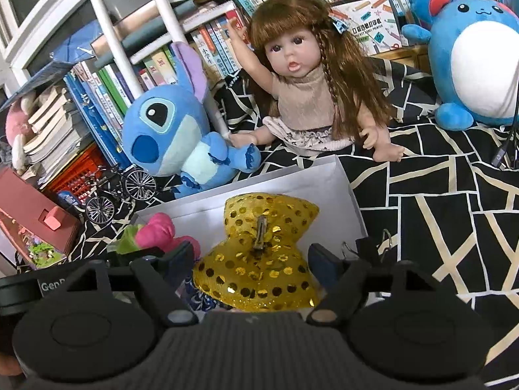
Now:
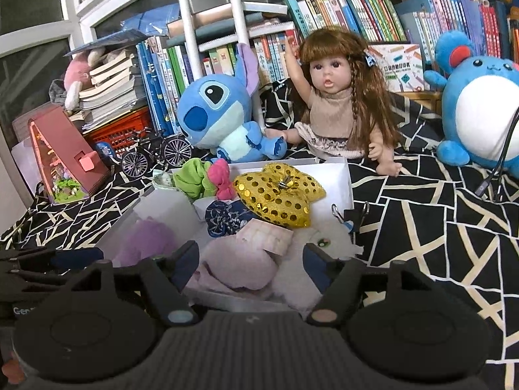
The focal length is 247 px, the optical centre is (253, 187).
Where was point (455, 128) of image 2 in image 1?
[453, 88]
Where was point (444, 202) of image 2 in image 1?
[465, 187]
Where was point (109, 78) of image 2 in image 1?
[47, 122]
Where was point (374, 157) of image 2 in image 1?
[370, 146]
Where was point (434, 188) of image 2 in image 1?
[447, 168]
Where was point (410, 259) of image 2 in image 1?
[445, 277]
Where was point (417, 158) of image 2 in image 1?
[415, 130]
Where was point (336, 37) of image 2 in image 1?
[291, 6]
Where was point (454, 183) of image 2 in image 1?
[466, 155]
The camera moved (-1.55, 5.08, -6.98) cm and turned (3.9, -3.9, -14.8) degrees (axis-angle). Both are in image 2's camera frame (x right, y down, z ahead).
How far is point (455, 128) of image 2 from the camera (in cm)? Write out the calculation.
Match in image 1: (453, 88)
Lens distortion: too large to triangulate
Depth by eye ~ 28.2 cm
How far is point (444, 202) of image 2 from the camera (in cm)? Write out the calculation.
Match in image 1: (465, 187)
Lens distortion: too large to triangulate
Depth by eye ~ 24.2 cm
